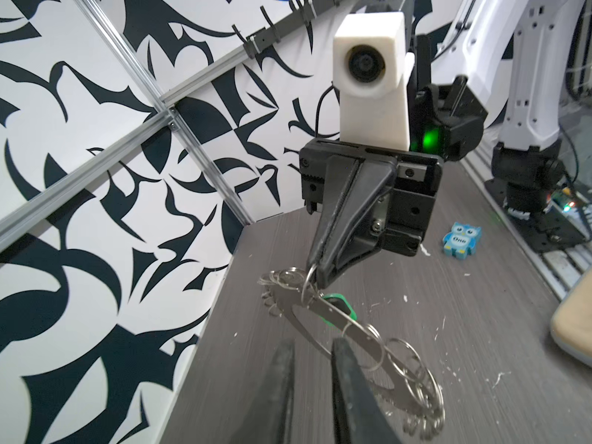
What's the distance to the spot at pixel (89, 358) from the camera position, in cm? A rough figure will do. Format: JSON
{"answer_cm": 48}
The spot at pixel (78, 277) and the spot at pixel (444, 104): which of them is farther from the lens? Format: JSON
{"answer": "spot at pixel (78, 277)"}
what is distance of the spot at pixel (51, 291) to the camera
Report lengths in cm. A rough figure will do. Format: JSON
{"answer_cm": 46}
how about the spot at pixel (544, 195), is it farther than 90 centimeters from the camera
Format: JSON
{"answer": false}
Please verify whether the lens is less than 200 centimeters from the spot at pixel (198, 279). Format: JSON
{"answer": true}
